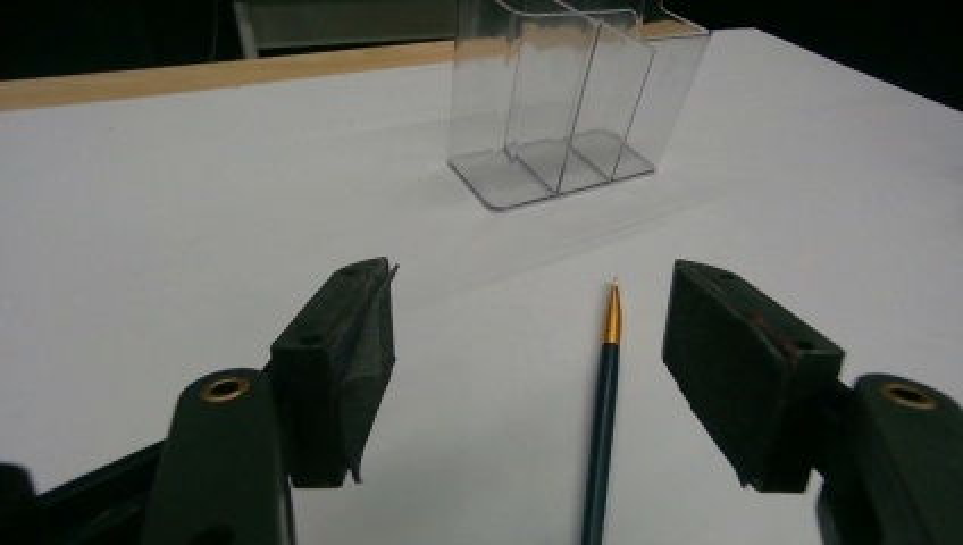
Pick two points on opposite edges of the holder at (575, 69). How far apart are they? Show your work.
Real size ≈ 13.1 cm
Opposite edges: (453, 105), (680, 105)
Size in the image = 680 - 453 = 227 px
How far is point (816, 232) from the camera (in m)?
0.293
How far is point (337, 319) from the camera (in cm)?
7.7
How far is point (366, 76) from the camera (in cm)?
38.1
